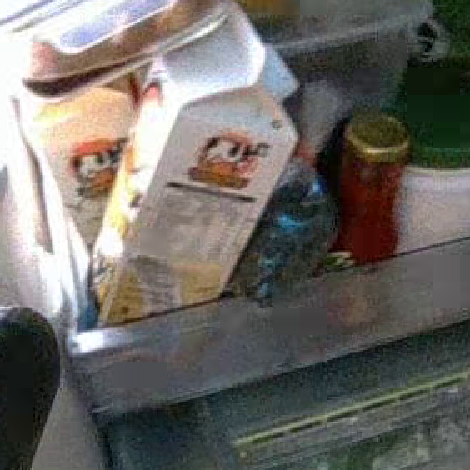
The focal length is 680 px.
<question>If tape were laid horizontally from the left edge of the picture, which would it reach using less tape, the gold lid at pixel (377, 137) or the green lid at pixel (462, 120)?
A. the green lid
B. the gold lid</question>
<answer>B</answer>
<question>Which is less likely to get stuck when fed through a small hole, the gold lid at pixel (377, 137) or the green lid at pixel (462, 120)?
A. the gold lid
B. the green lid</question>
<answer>A</answer>
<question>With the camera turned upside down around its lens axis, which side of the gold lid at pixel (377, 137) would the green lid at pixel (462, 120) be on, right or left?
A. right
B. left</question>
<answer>B</answer>
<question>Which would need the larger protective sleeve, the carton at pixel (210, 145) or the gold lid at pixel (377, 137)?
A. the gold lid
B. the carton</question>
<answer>B</answer>
